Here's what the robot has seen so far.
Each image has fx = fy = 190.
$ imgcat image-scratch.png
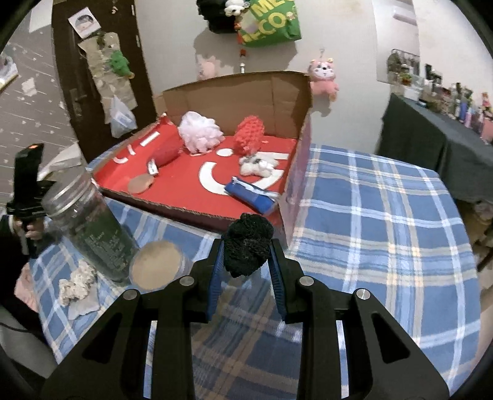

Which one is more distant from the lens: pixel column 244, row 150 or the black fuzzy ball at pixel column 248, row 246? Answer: pixel column 244, row 150
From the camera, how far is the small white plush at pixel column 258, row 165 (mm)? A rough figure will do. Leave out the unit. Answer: 282
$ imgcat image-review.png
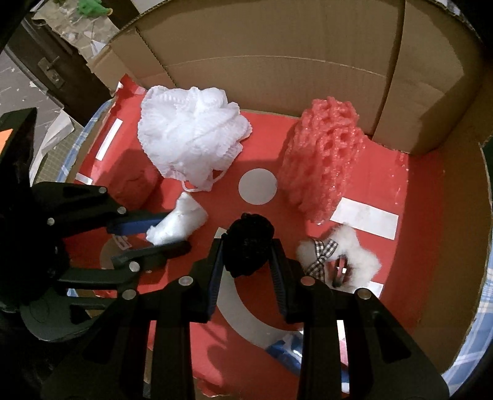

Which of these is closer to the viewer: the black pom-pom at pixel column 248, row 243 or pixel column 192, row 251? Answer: black pom-pom at pixel column 248, row 243
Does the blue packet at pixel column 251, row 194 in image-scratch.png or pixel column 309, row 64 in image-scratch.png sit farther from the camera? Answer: pixel column 309, row 64 in image-scratch.png
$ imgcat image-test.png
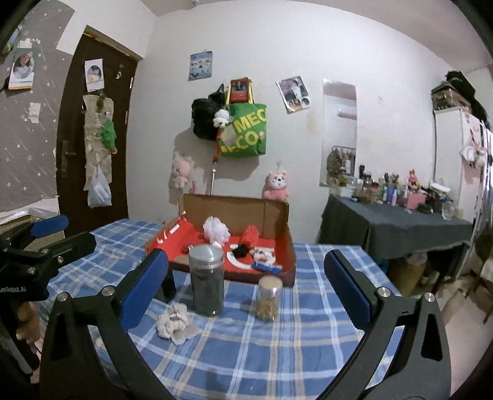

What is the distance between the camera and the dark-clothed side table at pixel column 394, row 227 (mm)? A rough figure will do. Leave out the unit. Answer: 716
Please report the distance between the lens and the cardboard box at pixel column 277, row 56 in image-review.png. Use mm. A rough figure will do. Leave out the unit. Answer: 109
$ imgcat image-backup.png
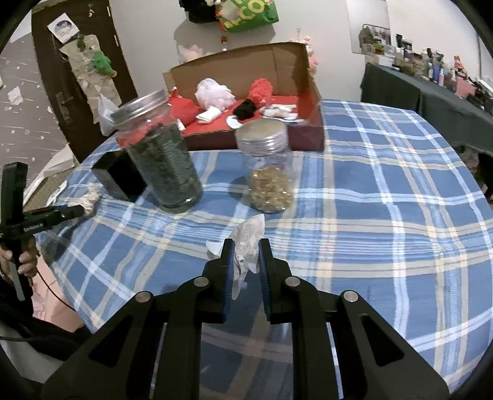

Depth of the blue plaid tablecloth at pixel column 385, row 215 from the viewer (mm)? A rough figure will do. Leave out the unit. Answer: 136
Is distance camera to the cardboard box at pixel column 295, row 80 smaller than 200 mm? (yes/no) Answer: No
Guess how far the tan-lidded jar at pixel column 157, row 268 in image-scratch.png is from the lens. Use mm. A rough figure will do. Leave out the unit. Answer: 99
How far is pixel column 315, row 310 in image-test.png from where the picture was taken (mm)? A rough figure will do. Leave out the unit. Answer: 306
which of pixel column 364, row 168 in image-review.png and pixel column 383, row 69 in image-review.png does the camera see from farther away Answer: pixel column 364, row 168 in image-review.png
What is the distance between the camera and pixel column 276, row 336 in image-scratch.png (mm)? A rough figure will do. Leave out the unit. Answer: 118
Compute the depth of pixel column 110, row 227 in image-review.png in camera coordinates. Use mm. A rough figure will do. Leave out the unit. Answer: 114
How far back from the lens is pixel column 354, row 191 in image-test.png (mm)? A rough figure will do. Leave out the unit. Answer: 1264
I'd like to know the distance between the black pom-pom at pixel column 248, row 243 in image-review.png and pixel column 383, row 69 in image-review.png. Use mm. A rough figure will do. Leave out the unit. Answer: 142
